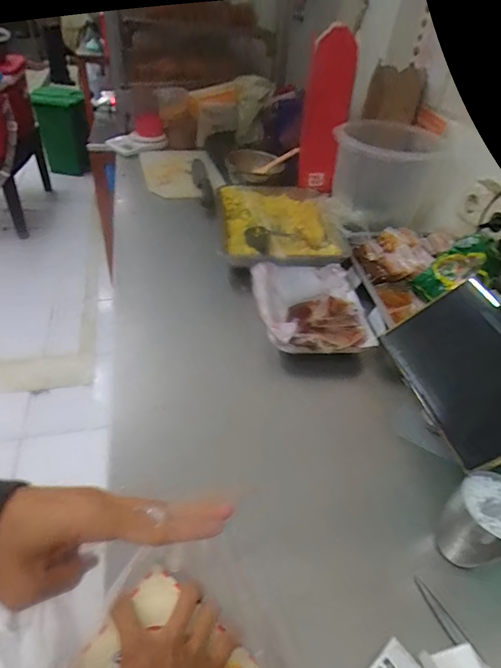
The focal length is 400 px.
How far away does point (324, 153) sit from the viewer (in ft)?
3.652

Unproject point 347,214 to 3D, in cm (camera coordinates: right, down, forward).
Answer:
(23.4, -29.0, 96.6)

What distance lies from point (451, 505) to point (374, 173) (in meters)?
0.776

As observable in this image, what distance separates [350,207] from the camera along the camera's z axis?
96.7 cm

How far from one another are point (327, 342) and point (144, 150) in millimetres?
1255

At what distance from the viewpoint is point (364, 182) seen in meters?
0.970

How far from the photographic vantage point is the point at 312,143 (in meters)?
1.090

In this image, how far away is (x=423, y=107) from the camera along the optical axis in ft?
3.521

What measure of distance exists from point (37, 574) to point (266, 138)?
1551mm

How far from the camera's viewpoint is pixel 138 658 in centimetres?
28.1

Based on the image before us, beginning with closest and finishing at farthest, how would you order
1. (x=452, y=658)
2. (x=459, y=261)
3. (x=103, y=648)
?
(x=103, y=648) < (x=452, y=658) < (x=459, y=261)

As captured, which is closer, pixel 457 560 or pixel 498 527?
pixel 498 527

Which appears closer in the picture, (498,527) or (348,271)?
(498,527)

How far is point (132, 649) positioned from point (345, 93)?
1.170 metres

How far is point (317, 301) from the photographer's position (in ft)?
2.516

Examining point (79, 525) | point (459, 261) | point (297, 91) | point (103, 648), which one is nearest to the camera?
point (79, 525)

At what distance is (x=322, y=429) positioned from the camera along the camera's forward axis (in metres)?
0.656

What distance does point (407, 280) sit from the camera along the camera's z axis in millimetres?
852

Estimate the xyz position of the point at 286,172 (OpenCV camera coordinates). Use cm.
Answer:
(10.7, -48.6, 119.4)

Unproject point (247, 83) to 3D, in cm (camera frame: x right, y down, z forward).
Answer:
(-1.2, -89.3, 141.9)

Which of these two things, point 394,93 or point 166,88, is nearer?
point 394,93

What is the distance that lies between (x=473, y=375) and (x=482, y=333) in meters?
0.061

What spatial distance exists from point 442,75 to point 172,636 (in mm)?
1229
